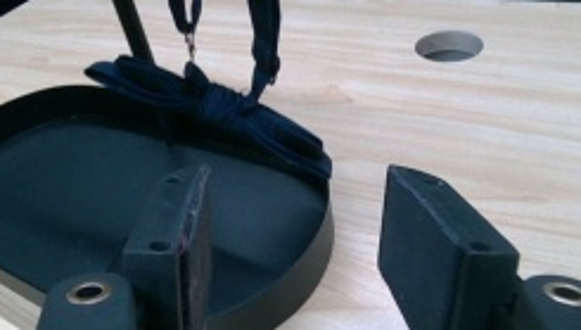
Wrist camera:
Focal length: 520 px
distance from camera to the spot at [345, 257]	265 mm
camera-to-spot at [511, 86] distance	358 mm
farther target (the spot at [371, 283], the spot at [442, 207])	the spot at [371, 283]
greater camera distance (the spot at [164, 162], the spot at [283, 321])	the spot at [164, 162]
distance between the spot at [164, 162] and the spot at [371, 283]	166 mm
